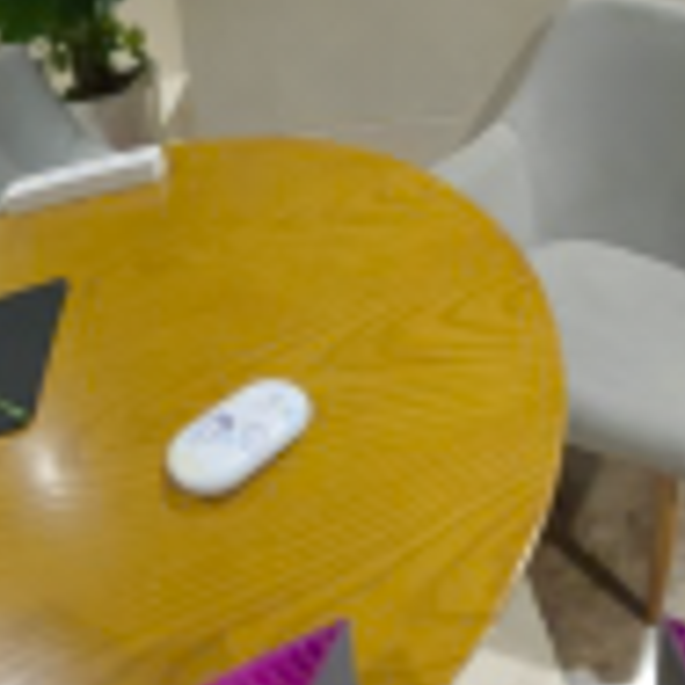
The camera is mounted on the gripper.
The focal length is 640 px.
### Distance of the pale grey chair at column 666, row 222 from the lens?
103.6 cm

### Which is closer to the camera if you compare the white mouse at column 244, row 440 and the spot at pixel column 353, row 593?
the spot at pixel column 353, row 593

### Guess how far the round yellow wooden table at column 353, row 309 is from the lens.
51.5 cm

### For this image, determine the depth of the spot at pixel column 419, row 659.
30.3 cm

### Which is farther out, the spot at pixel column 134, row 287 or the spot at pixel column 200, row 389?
the spot at pixel column 134, row 287

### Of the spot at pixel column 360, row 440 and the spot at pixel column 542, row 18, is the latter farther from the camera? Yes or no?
yes

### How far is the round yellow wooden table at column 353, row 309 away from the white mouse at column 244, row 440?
16.1 cm

